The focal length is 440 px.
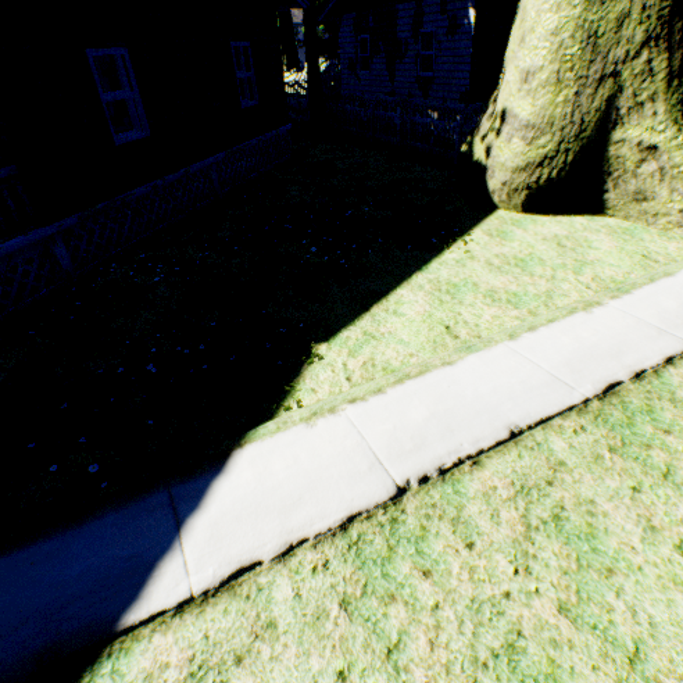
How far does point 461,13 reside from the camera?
1492 centimetres

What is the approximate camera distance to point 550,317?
5.81 metres

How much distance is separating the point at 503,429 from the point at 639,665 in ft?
6.30

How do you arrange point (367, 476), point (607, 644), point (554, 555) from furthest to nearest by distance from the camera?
point (367, 476), point (554, 555), point (607, 644)

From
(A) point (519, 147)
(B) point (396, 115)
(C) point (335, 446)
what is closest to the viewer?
(C) point (335, 446)

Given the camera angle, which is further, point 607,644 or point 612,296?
point 612,296

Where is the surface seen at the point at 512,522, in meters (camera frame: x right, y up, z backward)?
(1.32, -1.39, -3.50)

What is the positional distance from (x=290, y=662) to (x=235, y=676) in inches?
13.5

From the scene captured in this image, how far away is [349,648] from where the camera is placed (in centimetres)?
288

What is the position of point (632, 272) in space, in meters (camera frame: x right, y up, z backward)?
(4.51, 1.07, -6.87)

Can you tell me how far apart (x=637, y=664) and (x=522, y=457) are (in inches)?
61.6

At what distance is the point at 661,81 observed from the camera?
24.4ft

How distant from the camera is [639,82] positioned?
757 centimetres

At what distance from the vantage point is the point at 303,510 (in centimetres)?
373

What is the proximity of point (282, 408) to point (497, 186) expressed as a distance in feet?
23.8

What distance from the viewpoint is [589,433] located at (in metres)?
4.17

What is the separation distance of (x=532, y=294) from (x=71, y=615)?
6.32 m

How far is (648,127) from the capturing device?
25.4 ft

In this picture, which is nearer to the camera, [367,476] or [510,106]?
[367,476]

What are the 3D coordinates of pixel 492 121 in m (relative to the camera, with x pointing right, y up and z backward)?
(3.34, 4.89, -9.68)

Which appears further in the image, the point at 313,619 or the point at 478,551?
the point at 478,551

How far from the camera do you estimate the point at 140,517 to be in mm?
3775

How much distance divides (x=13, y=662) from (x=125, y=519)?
3.46 feet
